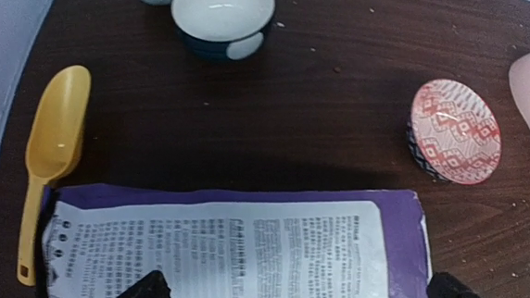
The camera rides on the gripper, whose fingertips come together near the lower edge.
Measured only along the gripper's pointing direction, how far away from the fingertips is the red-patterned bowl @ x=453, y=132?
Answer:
around 24.4 centimetres
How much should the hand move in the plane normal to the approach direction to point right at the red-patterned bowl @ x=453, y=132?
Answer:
right by 18.1 centimetres, then down by 5.1 centimetres
